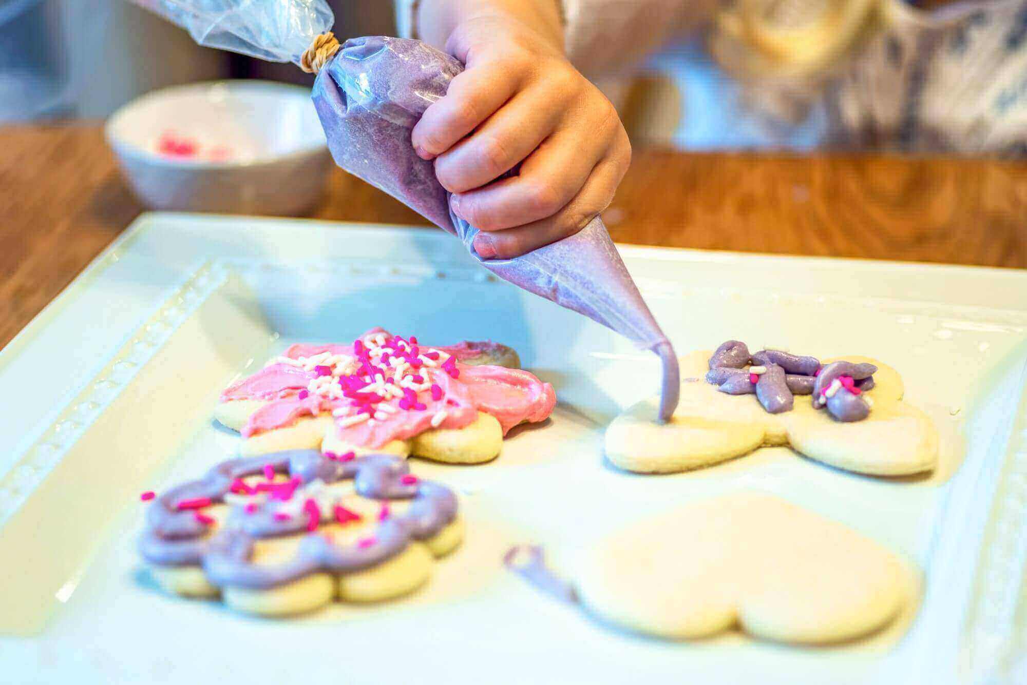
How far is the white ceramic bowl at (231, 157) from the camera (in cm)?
68.2
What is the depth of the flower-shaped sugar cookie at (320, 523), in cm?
45.4
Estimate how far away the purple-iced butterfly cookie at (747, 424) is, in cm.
49.4
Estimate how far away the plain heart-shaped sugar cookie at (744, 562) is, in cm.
44.8
